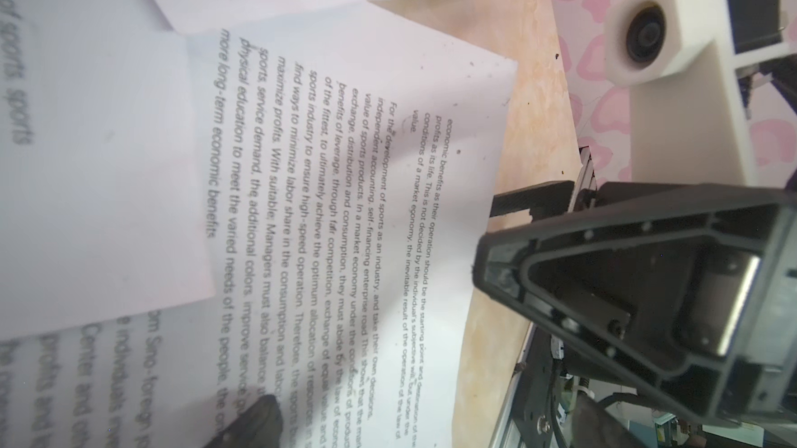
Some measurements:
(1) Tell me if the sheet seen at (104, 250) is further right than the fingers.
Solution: no
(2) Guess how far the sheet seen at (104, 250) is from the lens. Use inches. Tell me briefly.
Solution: It's roughly 2.8 in from the lens.
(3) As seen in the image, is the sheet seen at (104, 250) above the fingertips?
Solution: Yes.
